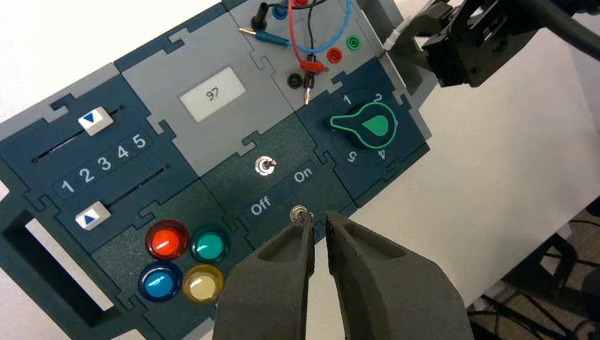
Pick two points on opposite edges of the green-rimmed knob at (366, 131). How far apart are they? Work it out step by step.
Actual size ≈ 3.8 cm
Opposite edges: (358, 108), (373, 148)
Size in the image = √((373 - 358)² + (148 - 108)²) = 43 px
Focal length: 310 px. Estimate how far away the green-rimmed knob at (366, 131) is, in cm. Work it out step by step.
Depth = focal length · actual size / size in the image = 310 · 3.8 / 43 = 27.4 cm
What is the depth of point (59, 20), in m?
0.264
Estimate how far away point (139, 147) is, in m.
0.241
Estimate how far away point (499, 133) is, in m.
0.442
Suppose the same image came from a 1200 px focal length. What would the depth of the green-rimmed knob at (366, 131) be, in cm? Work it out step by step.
Depth = focal length · actual size / size in the image = 1200 · 3.8 / 43 = 106.0 cm
